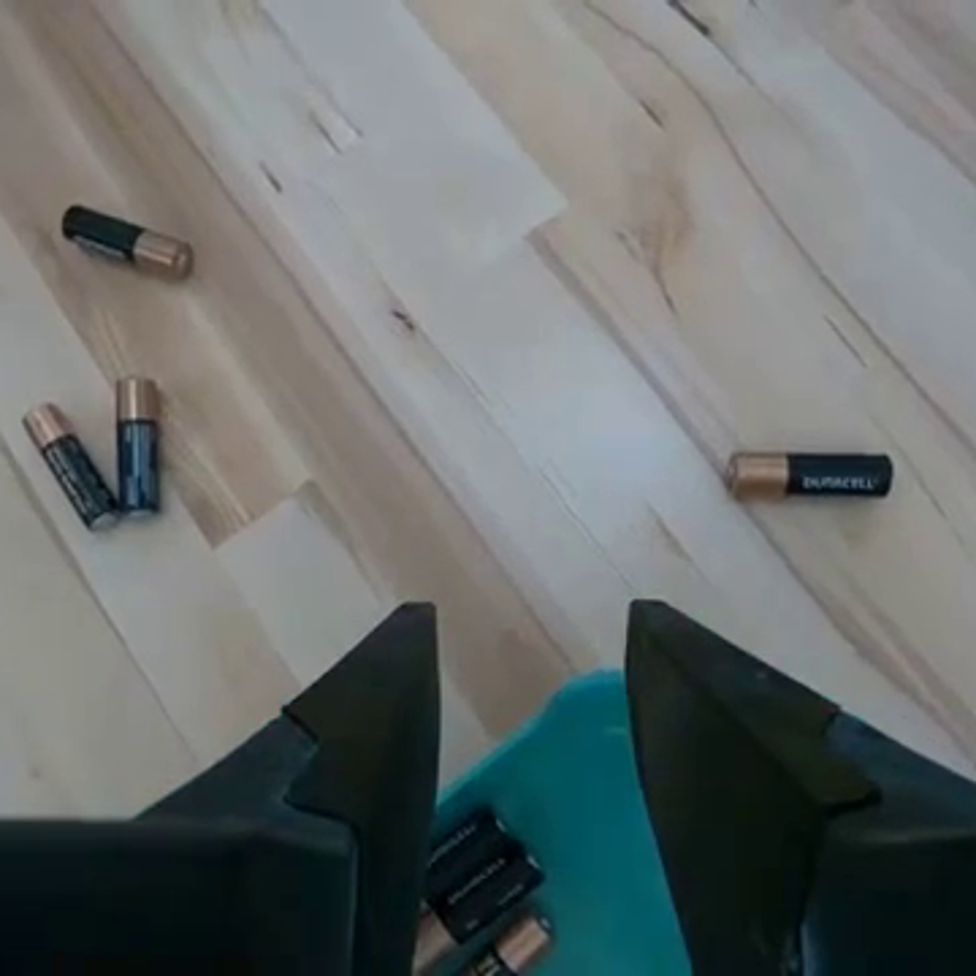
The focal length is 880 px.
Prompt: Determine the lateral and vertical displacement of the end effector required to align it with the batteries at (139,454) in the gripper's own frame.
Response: 11.7 cm to the left; 3.8 cm down

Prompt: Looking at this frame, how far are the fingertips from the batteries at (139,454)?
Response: ~23.3 cm

